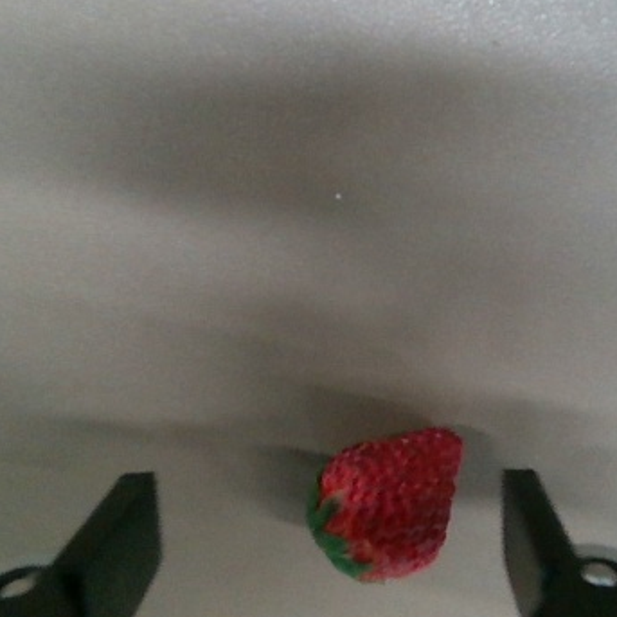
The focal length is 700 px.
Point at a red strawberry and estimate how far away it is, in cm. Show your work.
Position in the image: (382, 497)
Edges: (366, 579), (394, 438)
Size in pixels = sqrt((394 - 366)**2 + (579 - 438)**2) = 144 px
True size ~ 3.1 cm
Distance = focal length * true size / size in pixels = 700 * 3.1 / 144 = 15.1 cm
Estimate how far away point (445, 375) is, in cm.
16.5
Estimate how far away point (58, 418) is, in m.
0.17
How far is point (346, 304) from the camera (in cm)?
16.1
